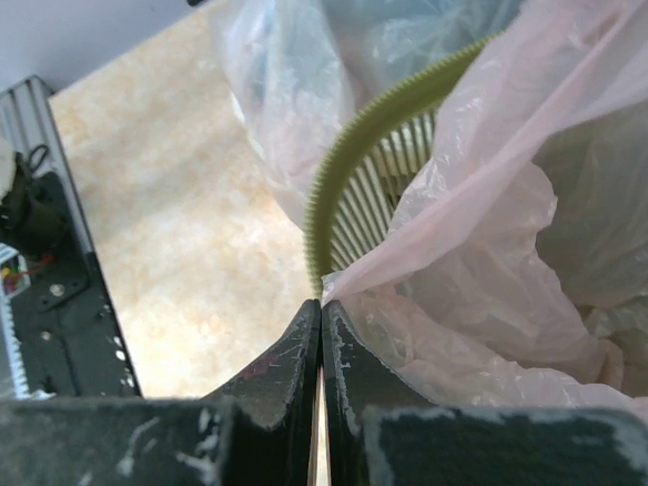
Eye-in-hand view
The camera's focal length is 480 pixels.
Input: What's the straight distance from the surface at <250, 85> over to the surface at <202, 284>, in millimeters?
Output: 223 millimeters
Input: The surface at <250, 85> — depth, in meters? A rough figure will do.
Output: 0.45 meters
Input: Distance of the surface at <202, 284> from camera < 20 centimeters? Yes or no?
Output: No
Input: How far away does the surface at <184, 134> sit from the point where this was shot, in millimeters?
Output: 635 millimeters
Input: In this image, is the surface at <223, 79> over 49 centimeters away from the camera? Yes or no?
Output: Yes
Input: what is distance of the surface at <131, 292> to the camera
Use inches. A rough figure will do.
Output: 22 inches
